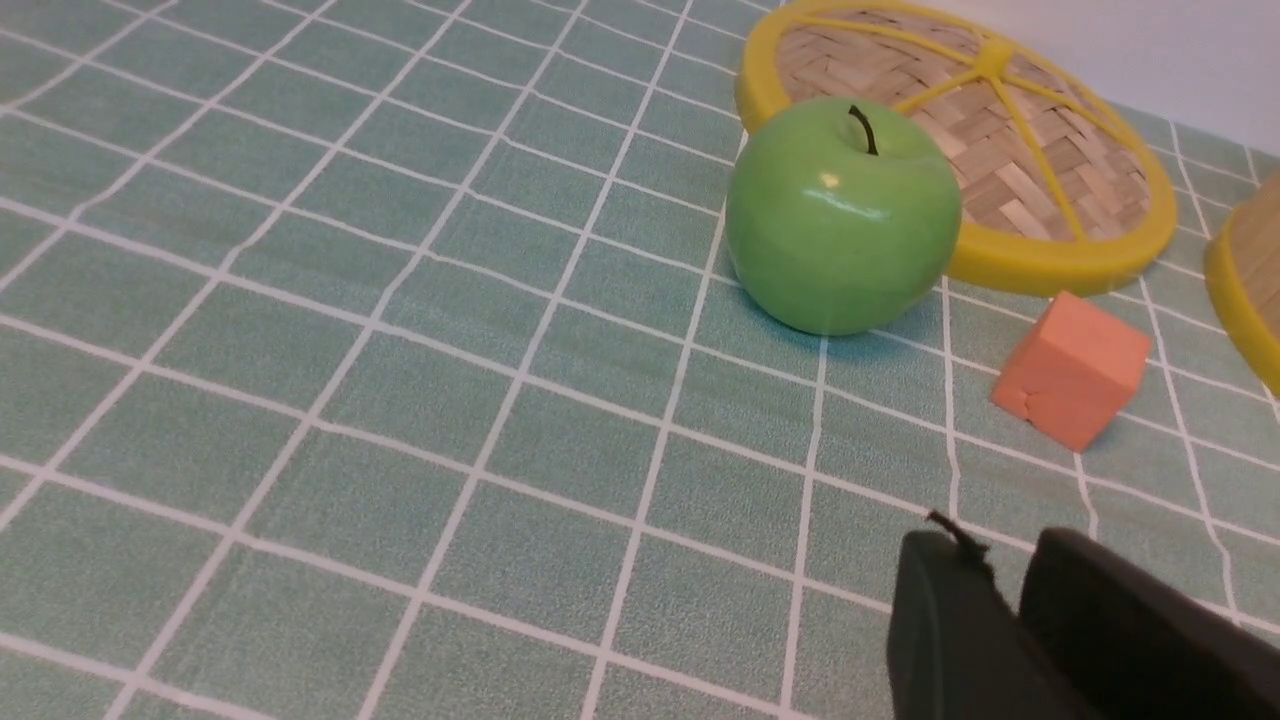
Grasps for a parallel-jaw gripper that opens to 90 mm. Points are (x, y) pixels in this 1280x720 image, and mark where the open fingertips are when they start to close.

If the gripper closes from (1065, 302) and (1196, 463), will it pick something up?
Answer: No

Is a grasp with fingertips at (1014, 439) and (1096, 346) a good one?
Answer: Yes

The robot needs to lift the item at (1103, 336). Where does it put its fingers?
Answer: [[978, 344], [1127, 429]]

